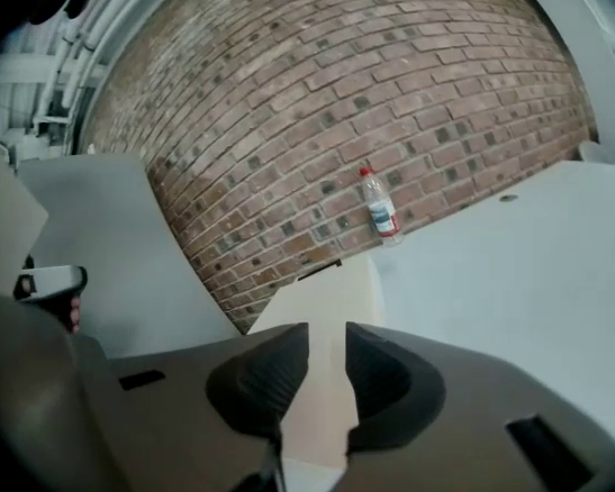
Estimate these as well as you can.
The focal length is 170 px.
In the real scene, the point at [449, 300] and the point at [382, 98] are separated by 52.5 centimeters, point to point.
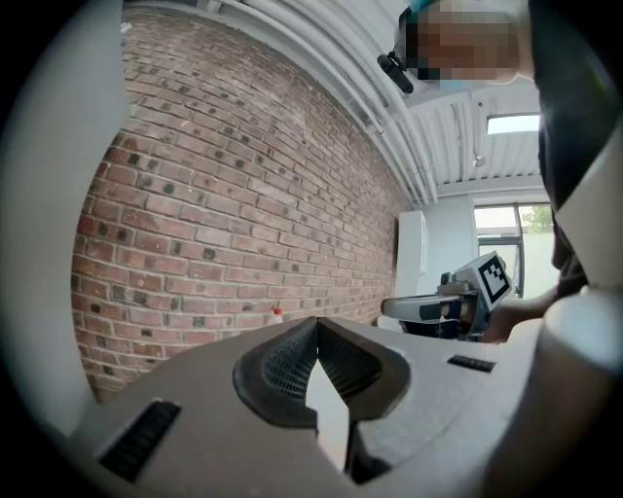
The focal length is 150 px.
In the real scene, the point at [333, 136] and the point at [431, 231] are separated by 243.8 centimeters, point to point.
